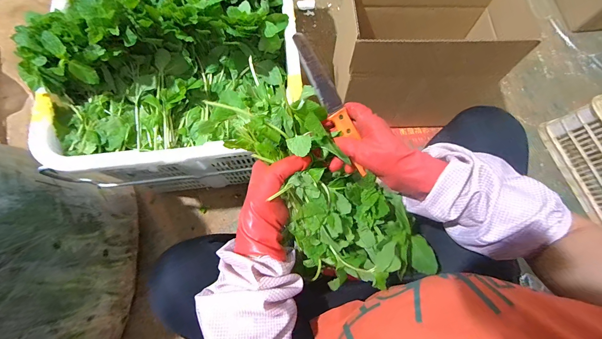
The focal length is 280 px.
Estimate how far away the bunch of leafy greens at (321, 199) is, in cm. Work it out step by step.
Edges: (249, 58), (386, 286)
True size parallel to the image plane ~ 35.8 cm
Size in pixels = sqrt((386 - 249)**2 + (286 - 58)**2) = 266 px
Depth = focal length * true size / size in pixels = 280 * 35.8 / 266 = 37.7 cm
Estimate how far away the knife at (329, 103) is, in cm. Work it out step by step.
Edges: (295, 33), (366, 173)
True size parallel to the image plane ~ 20.6 cm
Size in pixels = sqrt((366 - 295)**2 + (173 - 33)**2) = 157 px
Depth = focal length * true size / size in pixels = 280 * 20.6 / 157 = 36.7 cm
